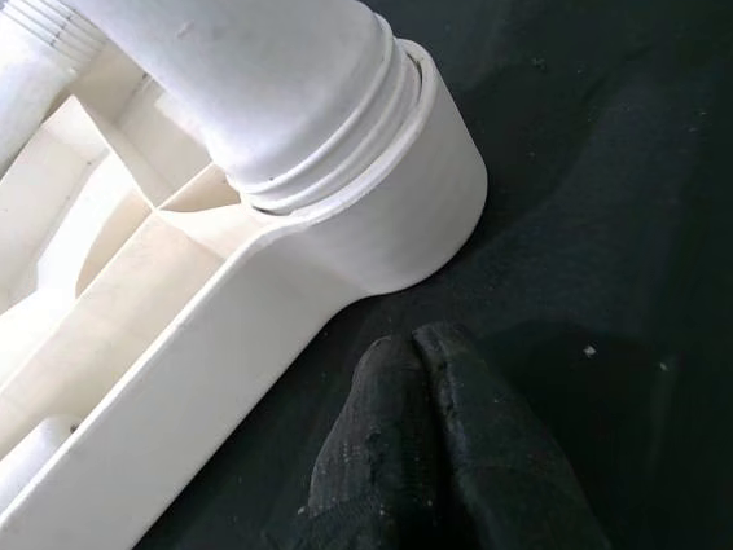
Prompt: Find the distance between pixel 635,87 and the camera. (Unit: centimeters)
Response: approx. 12.6 centimeters

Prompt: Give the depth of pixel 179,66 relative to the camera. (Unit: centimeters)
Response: approx. 8.6 centimeters

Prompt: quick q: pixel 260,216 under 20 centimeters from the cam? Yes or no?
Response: yes

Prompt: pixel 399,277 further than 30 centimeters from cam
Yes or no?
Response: no

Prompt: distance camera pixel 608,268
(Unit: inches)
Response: approx. 4.3 inches

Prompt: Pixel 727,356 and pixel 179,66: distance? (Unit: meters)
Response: approx. 0.105 meters

